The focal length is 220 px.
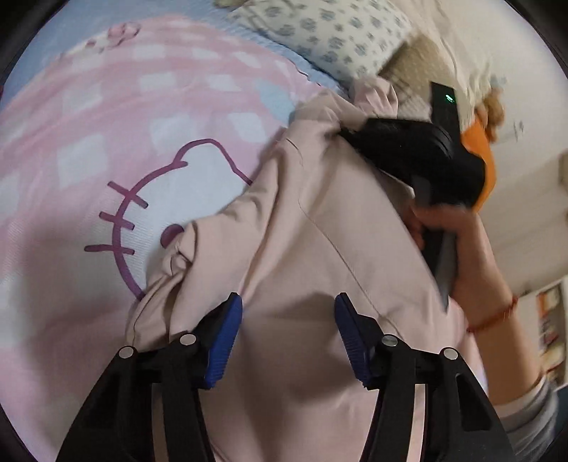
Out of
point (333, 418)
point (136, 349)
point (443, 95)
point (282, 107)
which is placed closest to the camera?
point (136, 349)

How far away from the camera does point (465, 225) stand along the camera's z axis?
0.134 metres

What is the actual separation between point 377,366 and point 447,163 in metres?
0.140

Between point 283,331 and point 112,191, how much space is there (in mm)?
127

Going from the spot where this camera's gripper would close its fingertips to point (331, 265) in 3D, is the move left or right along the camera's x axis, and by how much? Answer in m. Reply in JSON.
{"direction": "right", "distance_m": 0.031}

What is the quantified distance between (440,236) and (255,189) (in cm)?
15.6

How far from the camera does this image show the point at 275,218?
0.141 meters

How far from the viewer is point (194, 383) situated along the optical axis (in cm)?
6.1

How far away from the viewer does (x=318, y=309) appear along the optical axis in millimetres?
128

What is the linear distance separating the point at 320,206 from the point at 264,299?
0.262ft

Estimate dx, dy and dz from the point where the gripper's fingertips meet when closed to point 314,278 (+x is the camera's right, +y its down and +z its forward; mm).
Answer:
(18, -12, 7)

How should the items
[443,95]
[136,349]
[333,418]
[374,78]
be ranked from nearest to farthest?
[136,349], [333,418], [443,95], [374,78]

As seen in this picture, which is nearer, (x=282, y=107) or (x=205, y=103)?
(x=205, y=103)

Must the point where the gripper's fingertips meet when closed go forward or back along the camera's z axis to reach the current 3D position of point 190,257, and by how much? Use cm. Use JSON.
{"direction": "back", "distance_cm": 2.7}

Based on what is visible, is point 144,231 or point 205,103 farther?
point 205,103

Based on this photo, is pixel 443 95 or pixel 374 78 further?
pixel 374 78

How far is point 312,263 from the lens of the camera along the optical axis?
14.1 centimetres

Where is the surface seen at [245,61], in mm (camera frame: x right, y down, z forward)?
(-53, -237, 206)

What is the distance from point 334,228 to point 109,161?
158 mm

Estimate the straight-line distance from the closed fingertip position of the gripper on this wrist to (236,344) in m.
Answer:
0.041

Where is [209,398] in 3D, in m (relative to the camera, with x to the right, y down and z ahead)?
(-0.041, 0.083, 0.090)

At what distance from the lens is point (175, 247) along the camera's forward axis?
0.101 meters

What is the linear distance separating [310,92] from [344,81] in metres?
0.245

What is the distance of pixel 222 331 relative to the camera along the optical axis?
0.088 metres

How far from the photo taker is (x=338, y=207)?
16.1 centimetres

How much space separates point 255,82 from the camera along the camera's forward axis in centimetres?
20.0

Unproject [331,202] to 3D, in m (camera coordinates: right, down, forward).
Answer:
(0.035, -0.031, 0.162)
